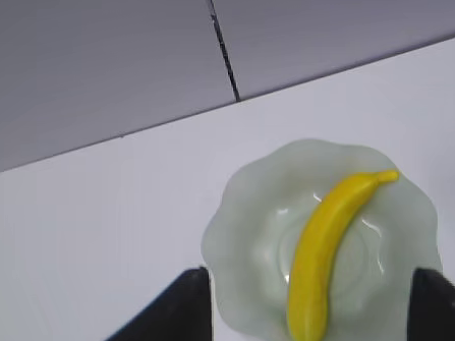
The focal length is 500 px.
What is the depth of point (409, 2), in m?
0.531
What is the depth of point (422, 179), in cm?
53.5
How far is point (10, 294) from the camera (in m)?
0.505
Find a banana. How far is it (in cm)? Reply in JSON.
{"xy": [322, 250], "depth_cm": 46.7}
